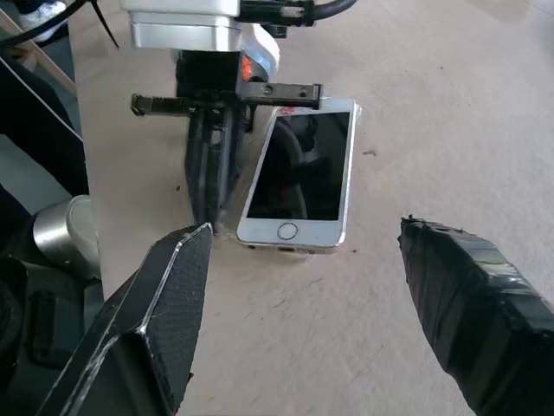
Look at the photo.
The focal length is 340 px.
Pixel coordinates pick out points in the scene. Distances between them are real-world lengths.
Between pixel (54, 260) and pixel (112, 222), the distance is 16.8cm.
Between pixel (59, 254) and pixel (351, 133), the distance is 30.1cm.
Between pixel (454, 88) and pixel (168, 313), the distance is 26.4cm.
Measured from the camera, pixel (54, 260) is 33.6cm away.
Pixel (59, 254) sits 33.5cm from the camera.
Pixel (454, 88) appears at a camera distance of 25.1cm.
